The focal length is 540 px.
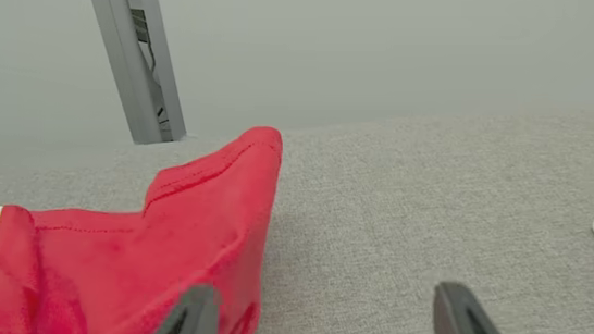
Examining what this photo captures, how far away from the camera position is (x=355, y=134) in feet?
1.276

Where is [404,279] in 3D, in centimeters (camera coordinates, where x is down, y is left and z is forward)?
(4.9, -4.7, 22.9)

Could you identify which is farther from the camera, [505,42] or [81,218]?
[505,42]

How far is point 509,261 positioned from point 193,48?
50.2 cm

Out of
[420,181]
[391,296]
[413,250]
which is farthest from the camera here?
[420,181]

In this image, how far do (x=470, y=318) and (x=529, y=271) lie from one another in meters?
0.160

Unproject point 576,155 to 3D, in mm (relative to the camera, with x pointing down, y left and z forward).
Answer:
(-8, -177, 339)

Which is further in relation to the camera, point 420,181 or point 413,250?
point 420,181

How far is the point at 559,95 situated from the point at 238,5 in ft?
1.362

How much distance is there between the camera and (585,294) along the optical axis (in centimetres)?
21.7

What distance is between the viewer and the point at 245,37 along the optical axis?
0.650 meters

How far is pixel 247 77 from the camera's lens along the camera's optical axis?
672 millimetres

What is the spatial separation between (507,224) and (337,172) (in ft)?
0.343

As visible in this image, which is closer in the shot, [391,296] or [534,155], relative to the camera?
[391,296]

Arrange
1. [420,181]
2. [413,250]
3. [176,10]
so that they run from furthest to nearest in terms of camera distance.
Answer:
[176,10] > [420,181] > [413,250]

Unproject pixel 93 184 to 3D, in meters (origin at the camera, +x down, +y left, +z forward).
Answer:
(0.011, 0.124, 0.332)

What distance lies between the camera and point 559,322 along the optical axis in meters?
0.202

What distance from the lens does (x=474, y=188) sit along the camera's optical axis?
30.0 cm

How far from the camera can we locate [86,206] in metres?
0.303

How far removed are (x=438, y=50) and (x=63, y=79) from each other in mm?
440

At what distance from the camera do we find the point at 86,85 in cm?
64.8

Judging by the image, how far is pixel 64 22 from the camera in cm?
61.7

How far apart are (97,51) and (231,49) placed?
0.149 meters
